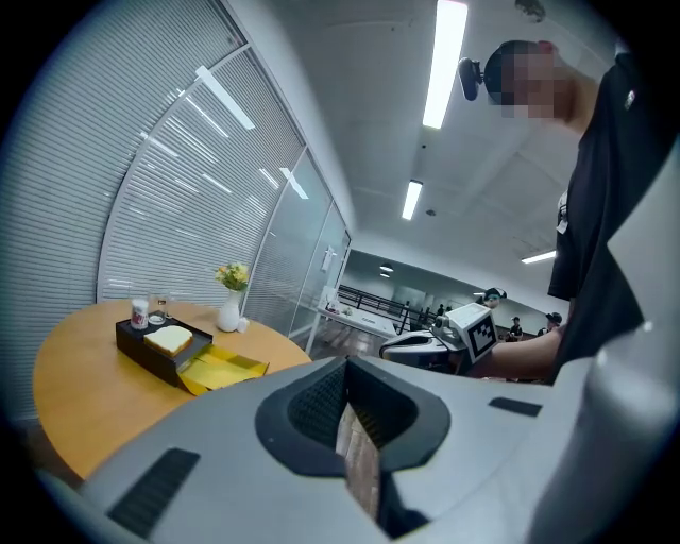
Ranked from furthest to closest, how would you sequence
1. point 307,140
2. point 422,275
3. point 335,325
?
point 422,275 > point 335,325 > point 307,140

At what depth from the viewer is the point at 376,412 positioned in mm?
72

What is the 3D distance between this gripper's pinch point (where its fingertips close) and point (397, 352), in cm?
14.9

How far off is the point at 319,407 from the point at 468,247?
15.472 feet

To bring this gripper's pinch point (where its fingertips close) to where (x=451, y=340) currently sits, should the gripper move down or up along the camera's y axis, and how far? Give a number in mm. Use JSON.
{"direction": "down", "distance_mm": 53}

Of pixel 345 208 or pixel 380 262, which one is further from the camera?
pixel 380 262

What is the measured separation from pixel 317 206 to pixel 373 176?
163.5 centimetres

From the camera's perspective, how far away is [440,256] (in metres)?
3.667

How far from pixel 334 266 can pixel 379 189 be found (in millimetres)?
2002

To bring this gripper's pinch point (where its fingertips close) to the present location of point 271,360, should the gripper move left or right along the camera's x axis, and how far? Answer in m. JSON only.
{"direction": "left", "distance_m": 0.299}

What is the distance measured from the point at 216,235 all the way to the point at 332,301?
1419mm

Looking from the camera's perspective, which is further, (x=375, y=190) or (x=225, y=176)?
(x=375, y=190)

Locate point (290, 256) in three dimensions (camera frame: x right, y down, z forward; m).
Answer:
(-0.644, -0.206, 1.900)

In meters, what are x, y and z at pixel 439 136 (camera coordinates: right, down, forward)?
(1.459, -2.078, 1.749)

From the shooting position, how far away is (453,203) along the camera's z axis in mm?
2883

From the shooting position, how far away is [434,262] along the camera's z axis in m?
3.700

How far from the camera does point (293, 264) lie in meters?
2.012

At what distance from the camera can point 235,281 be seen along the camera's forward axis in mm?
665

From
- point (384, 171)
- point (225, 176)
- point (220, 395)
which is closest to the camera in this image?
point (220, 395)

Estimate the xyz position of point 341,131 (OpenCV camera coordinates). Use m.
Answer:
(-0.022, -2.251, 2.028)

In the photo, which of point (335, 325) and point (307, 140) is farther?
point (335, 325)

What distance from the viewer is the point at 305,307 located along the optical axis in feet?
9.016

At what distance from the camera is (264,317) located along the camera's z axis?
5.552 feet

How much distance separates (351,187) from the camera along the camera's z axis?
3129 mm

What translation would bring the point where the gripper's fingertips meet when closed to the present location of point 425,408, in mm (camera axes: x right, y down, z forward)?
(23, -2, -64)

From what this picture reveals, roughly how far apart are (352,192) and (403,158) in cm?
130.2

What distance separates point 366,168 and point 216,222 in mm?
2871
